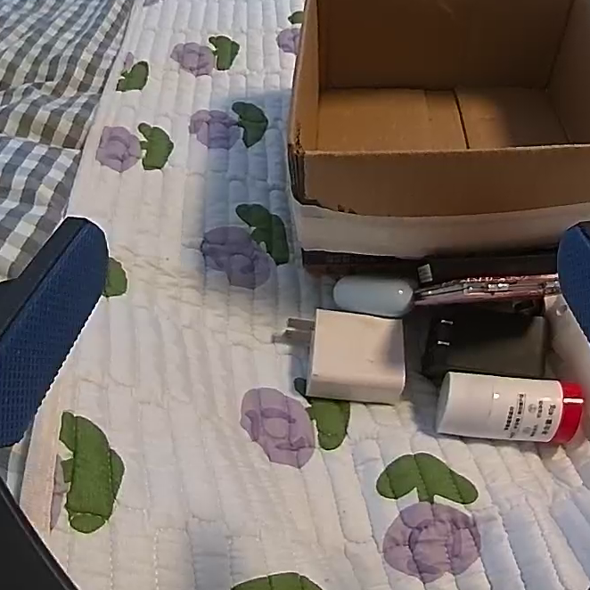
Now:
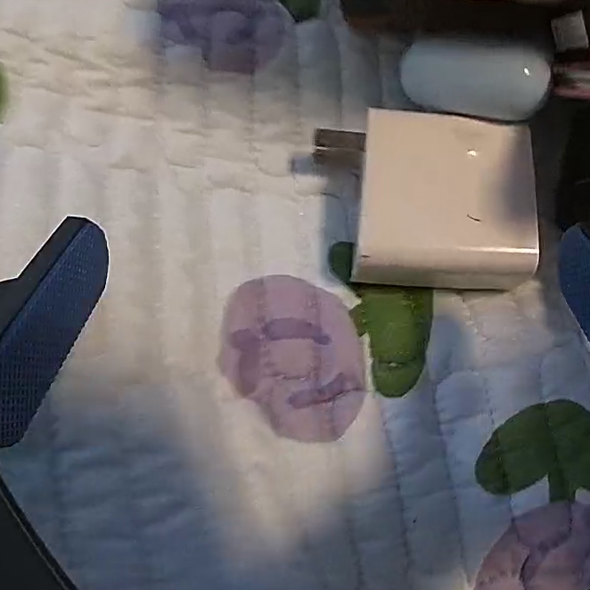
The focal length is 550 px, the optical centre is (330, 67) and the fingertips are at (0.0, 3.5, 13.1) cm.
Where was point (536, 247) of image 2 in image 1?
[404, 378]
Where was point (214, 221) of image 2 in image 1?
[234, 361]
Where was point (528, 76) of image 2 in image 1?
[402, 294]
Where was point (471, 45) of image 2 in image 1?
[372, 279]
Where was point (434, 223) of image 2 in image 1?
[351, 364]
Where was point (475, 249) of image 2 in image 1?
[372, 376]
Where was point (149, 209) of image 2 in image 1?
[202, 349]
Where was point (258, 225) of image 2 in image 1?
[255, 366]
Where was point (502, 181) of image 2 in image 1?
[386, 346]
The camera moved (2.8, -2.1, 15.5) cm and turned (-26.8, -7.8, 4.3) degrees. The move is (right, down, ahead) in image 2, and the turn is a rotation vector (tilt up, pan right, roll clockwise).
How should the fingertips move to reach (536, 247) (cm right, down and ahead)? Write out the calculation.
Same point in image 1: (404, 378)
Lens distortion: too large to triangulate
Estimated depth ≈ 13.6 cm
Right of the camera ≈ 5.6 cm
Down from the camera ≈ 4.9 cm
Offset = (right, down, depth) − fingertips = (5.6, 4.9, 13.6) − (0.0, 3.5, 13.1) = (5.6, 1.4, 0.5) cm
Is that point where the fingertips would close? no
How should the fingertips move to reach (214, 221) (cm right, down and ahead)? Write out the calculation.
Same point in image 1: (234, 361)
Lens distortion: too large to triangulate
Estimated depth ≈ 15.0 cm
Right of the camera ≈ -3.3 cm
Down from the camera ≈ 4.4 cm
Offset = (right, down, depth) − fingertips = (-3.3, 4.4, 15.0) − (0.0, 3.5, 13.1) = (-3.3, 0.9, 1.9) cm
Is that point where the fingertips would close? no
